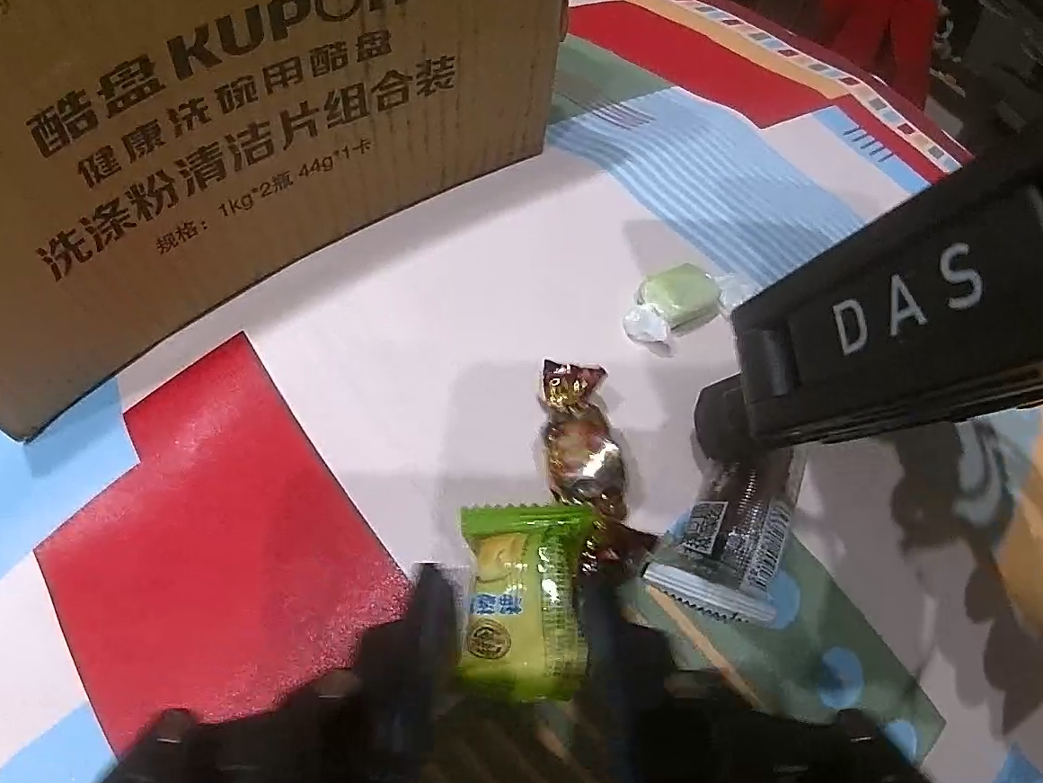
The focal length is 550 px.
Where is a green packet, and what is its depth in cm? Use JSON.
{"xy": [522, 648], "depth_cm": 10.8}
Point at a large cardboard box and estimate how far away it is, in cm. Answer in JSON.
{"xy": [213, 52], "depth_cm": 9.2}
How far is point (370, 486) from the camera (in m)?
0.135
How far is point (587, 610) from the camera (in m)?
0.108
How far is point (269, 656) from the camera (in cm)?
11.5
